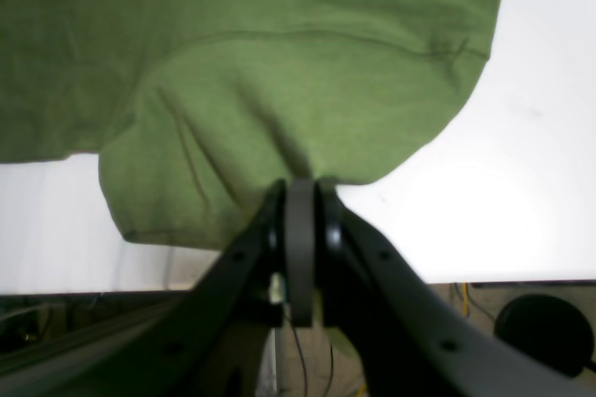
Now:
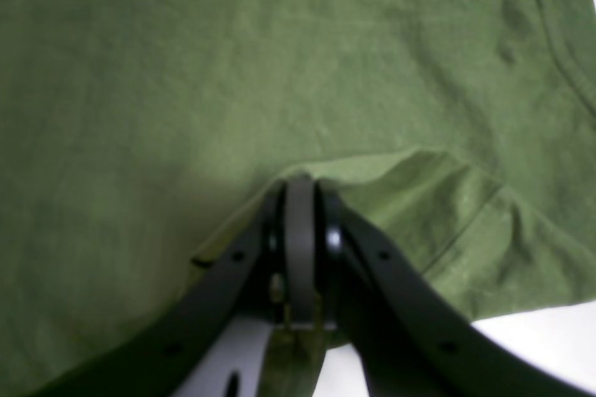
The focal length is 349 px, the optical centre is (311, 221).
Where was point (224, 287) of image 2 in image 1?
on the gripper
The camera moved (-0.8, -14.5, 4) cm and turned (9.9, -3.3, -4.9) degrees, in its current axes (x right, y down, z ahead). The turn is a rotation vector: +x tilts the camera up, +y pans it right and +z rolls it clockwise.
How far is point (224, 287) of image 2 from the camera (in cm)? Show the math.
Match in image 1: it moves with the camera, so can't triangulate
Depth ~ 7.4 cm
